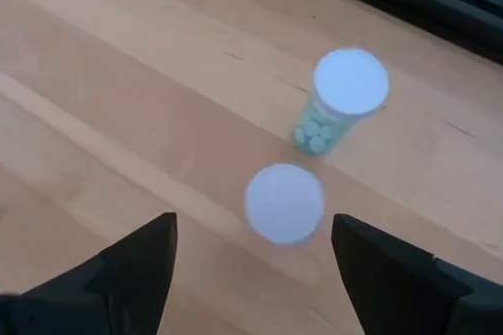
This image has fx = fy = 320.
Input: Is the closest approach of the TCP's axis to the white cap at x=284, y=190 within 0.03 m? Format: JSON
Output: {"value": true}
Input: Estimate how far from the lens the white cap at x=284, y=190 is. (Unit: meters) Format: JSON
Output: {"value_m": 0.108}
